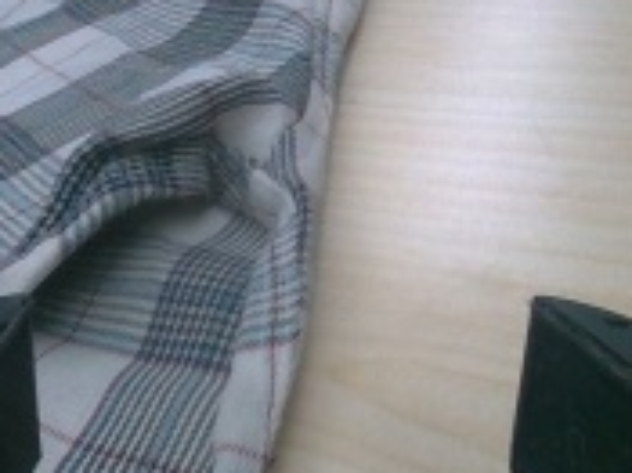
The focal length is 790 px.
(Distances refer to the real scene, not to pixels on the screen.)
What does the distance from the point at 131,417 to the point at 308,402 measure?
38mm

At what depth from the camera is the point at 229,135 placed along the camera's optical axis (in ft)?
0.712

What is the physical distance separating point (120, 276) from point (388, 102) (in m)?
0.114

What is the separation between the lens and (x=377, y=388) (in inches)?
6.70

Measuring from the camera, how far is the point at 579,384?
87 millimetres

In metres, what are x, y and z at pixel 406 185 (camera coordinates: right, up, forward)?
(0.024, 0.014, 0.229)

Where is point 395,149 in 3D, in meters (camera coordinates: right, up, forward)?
(0.023, 0.026, 0.244)

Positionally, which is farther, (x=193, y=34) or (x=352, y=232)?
(x=193, y=34)

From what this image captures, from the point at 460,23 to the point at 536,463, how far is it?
239mm

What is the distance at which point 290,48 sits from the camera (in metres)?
0.253

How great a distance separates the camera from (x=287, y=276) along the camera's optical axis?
0.576 feet

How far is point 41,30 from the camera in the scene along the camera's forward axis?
12.33 inches

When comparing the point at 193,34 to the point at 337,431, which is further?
the point at 193,34

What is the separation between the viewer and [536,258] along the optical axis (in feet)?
0.660

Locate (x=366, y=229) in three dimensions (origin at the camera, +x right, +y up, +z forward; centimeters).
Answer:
(1.3, 0.2, 21.4)

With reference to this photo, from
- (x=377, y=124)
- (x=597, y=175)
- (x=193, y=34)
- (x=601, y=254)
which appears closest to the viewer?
(x=601, y=254)

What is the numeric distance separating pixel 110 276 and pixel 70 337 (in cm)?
2.0

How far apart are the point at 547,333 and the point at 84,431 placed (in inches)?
4.18

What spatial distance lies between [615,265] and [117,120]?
126mm

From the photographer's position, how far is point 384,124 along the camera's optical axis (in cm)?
25.6

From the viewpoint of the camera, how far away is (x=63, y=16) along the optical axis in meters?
0.324

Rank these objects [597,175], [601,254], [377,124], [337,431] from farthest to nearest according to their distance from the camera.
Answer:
[377,124] → [597,175] → [601,254] → [337,431]

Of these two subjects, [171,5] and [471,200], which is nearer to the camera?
[471,200]
